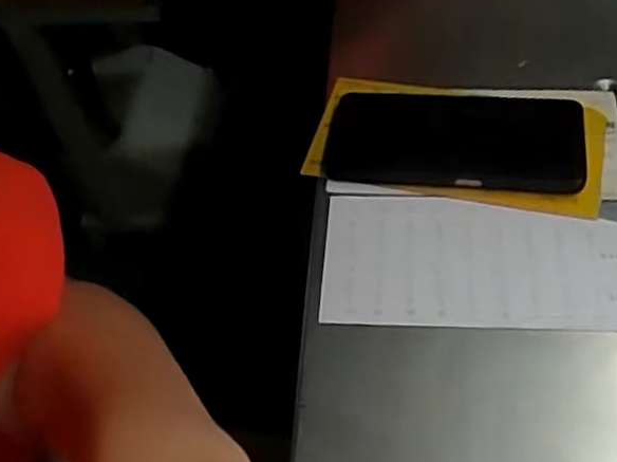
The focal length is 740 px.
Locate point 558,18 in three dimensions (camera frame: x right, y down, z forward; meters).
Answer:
(0.402, -0.342, 1.179)

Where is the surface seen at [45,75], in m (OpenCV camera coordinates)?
(-0.418, -0.247, 1.180)

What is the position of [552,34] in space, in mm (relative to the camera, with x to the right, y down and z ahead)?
(403, -325, 1213)

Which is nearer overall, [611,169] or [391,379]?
[391,379]

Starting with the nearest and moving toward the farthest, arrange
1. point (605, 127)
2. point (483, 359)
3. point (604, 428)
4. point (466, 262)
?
1. point (604, 428)
2. point (483, 359)
3. point (466, 262)
4. point (605, 127)

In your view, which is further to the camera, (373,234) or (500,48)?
(500,48)

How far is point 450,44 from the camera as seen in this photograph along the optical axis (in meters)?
1.264

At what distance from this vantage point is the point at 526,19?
46.79 inches

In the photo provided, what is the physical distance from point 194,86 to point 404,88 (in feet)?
3.174

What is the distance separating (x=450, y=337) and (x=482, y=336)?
0.061ft

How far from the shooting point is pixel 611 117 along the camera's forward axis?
0.503m

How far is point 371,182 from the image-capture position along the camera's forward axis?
0.496 metres

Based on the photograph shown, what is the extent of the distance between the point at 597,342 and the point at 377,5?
0.928 m

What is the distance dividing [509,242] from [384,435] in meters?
0.152

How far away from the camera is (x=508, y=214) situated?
0.473 m

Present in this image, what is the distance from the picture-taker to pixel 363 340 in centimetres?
42.4

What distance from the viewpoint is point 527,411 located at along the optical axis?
0.384 metres

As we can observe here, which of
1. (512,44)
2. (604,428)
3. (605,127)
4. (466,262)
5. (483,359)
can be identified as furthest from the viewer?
(512,44)

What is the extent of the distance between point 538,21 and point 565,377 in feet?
3.050

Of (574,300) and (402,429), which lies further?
(574,300)

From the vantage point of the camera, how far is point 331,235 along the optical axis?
0.478 metres

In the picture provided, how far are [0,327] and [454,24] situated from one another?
1.055m

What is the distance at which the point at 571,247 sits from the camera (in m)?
0.449
